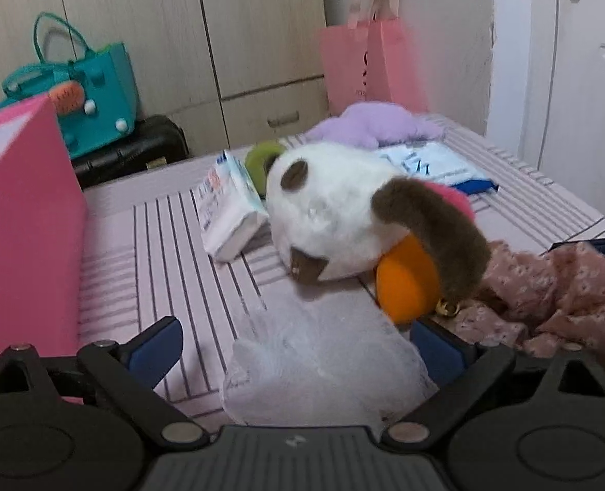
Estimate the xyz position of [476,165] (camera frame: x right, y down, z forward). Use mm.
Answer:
(154, -69, 311)

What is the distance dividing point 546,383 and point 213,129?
1.07 m

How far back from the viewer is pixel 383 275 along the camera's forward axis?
6.91 inches

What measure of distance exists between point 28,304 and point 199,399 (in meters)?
0.09

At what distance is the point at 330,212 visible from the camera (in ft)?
0.54

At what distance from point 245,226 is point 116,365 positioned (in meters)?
0.14

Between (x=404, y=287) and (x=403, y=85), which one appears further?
(x=403, y=85)

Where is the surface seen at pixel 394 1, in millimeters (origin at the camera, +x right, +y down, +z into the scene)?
(187, -484, 642)

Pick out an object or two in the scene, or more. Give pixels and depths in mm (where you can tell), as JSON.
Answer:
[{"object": "white mesh puff", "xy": [324, 367]}, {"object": "tissue pack", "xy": [231, 217], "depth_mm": 220}, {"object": "white plush dog", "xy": [340, 217], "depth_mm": 162}, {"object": "orange ball", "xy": [407, 282], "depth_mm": 166}, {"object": "pink floral scrunchie", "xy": [562, 300], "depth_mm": 129}, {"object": "striped worktop", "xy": [164, 243], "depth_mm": 258}]

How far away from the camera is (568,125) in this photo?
1.911ft

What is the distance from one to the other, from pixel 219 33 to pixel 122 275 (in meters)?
0.88

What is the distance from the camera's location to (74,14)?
69.5 centimetres

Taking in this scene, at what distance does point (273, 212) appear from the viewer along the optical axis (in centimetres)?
18.6

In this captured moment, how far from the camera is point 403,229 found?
170 millimetres

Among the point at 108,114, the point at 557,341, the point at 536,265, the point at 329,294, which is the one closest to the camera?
the point at 557,341

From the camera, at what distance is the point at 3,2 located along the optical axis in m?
0.58

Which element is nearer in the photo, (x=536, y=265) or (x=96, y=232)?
(x=536, y=265)

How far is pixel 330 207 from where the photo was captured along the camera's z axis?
0.16 m
